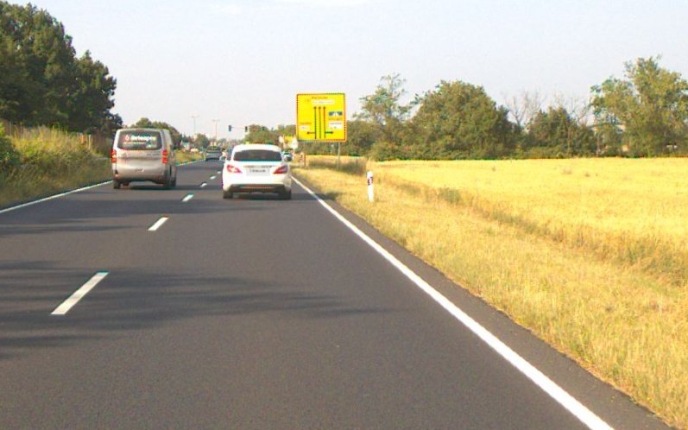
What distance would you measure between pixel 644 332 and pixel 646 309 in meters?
2.44

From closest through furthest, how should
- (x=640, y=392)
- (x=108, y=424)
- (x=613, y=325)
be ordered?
1. (x=108, y=424)
2. (x=640, y=392)
3. (x=613, y=325)

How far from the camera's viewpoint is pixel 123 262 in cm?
1771

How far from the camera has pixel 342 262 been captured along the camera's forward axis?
60.0ft

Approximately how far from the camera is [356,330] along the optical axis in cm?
1164

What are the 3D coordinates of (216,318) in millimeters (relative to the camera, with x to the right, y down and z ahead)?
(-1126, 865, 12269)

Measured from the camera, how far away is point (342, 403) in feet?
27.3

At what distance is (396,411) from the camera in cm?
810

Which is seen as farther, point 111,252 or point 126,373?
point 111,252

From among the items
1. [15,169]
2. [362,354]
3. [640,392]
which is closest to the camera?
[640,392]

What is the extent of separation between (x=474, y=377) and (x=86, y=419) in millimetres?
2910

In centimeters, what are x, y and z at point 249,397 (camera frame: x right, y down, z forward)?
(-57, 104, 842)

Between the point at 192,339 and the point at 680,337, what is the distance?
390 centimetres

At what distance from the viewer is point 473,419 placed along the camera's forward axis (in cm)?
792

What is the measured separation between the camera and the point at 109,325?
38.4ft

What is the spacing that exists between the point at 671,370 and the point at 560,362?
120 centimetres

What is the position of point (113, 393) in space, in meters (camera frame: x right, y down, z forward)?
(-1.41, 1.04, 8.56)

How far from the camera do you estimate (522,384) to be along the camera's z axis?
360 inches

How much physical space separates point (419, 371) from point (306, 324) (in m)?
2.38

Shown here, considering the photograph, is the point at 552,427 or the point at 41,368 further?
the point at 41,368

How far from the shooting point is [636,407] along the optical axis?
8.44 meters

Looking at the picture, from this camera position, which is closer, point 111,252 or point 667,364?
point 667,364

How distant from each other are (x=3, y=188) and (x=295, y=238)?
16.1 metres
